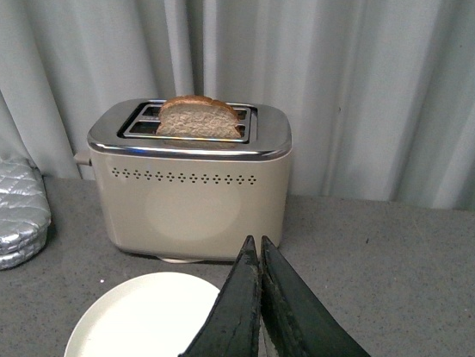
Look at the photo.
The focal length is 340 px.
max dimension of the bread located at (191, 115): 9 cm
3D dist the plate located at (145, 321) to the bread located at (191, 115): 24 cm
